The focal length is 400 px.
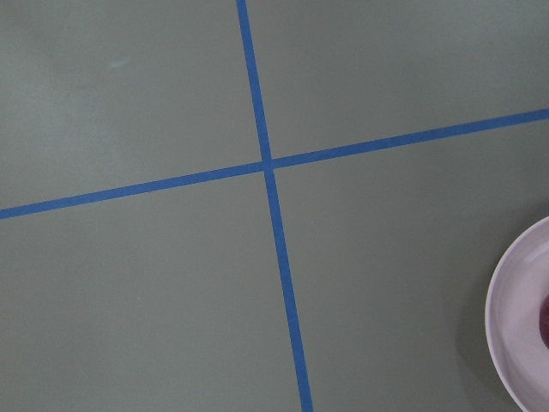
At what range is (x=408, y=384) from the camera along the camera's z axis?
354 mm

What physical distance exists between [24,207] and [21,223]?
0.017 meters

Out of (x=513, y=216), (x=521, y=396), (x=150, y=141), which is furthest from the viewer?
(x=150, y=141)

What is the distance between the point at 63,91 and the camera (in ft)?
1.408

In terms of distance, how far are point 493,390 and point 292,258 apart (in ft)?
0.688

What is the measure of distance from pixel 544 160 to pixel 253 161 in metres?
0.274

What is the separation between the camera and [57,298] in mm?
398

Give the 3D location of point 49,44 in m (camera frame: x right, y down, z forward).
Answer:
(-0.249, -0.181, 0.439)

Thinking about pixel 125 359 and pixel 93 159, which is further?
pixel 93 159

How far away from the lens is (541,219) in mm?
363

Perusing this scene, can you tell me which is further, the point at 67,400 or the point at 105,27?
the point at 105,27

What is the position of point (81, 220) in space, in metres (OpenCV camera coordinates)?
(-0.197, 0.013, 0.407)

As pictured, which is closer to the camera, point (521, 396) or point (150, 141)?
point (521, 396)

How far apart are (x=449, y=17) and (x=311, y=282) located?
299 mm

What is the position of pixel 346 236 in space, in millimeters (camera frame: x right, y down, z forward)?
(69, 27, 378)

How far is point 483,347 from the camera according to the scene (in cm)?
35.2

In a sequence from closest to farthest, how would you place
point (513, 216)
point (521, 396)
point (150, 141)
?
1. point (521, 396)
2. point (513, 216)
3. point (150, 141)

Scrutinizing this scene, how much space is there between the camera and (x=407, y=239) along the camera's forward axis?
0.372m

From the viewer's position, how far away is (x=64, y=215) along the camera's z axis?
410 millimetres

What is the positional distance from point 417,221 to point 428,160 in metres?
0.060

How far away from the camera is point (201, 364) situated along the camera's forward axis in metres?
0.375

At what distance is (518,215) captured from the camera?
0.365m

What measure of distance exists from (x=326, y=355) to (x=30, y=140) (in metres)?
0.376
